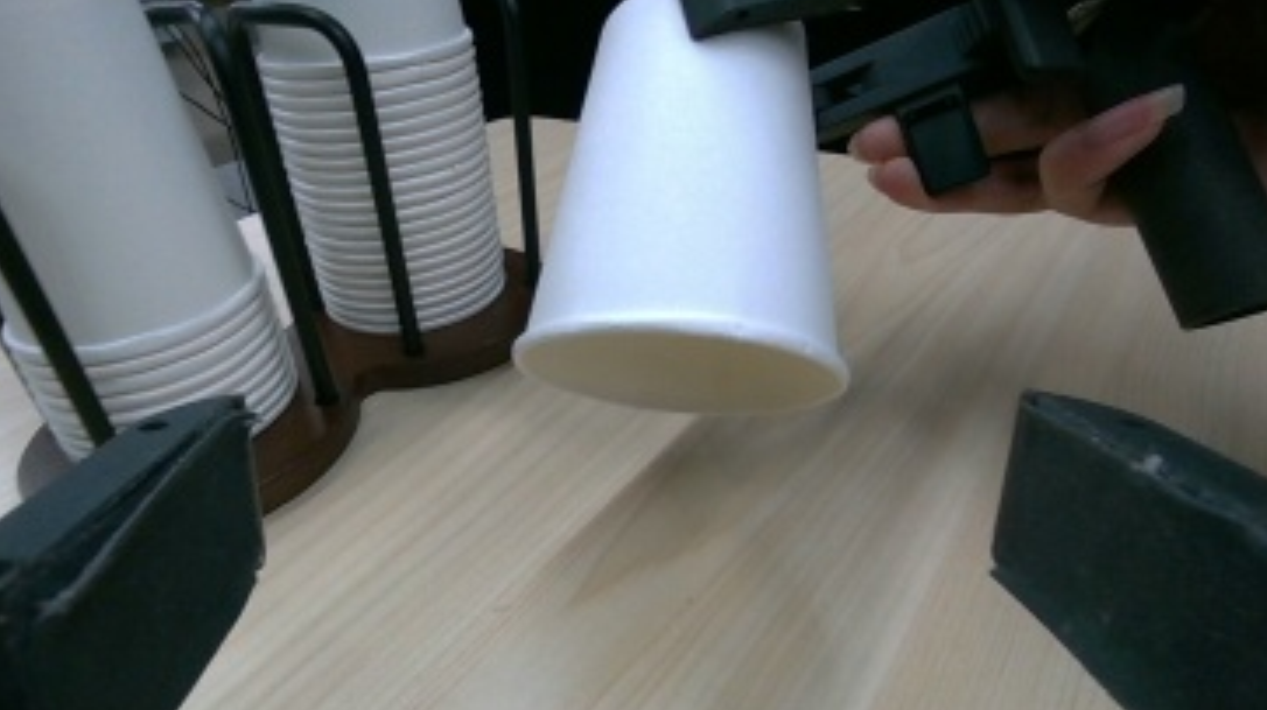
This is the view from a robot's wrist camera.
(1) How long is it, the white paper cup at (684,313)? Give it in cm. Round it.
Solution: 9 cm
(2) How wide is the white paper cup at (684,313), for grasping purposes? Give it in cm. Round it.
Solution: 6 cm
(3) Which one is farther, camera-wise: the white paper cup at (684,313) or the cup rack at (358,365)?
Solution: The cup rack
